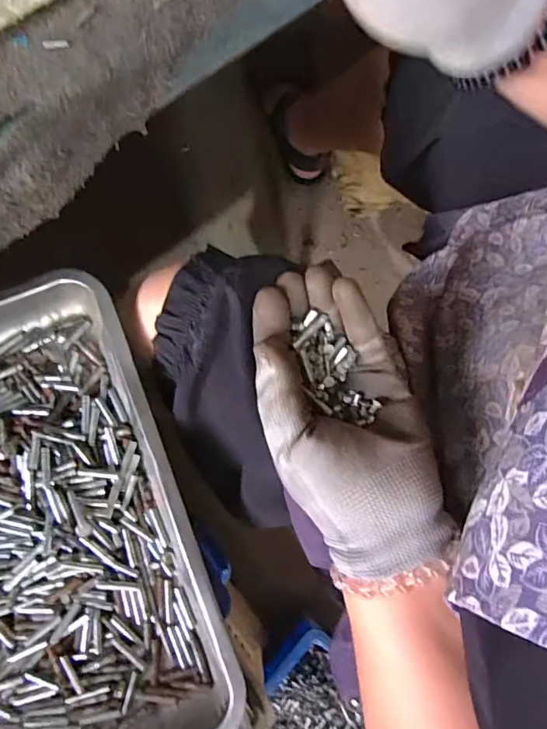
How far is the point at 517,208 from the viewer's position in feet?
1.390

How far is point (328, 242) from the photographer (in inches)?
34.19

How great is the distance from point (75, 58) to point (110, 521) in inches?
11.47

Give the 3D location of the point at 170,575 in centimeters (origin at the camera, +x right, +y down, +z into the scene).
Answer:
(-7.7, 15.5, 35.7)

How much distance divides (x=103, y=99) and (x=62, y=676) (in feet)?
1.213

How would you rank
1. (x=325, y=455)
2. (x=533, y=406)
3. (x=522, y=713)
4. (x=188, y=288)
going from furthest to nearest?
1. (x=188, y=288)
2. (x=325, y=455)
3. (x=533, y=406)
4. (x=522, y=713)

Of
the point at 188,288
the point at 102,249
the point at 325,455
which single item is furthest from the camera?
the point at 102,249

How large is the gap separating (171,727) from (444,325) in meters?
0.341

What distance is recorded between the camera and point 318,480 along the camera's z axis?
0.251 meters

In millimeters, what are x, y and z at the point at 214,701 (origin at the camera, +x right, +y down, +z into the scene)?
(-41, 231, 332)

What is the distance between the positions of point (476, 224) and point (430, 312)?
0.100 metres

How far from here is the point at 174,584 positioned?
0.357 m

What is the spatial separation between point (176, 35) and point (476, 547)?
0.284m

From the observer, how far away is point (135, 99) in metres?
0.276

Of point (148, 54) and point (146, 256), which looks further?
point (146, 256)

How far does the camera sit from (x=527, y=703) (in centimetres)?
16.6

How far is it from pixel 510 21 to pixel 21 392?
37.5 centimetres

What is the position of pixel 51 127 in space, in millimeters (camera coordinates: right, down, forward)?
(-113, -120, 251)

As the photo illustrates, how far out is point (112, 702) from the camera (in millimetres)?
338

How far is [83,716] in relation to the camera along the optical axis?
33.6cm

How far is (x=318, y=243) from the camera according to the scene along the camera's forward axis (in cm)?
86.8

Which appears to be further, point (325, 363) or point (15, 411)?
point (15, 411)

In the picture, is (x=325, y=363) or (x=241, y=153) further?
(x=241, y=153)
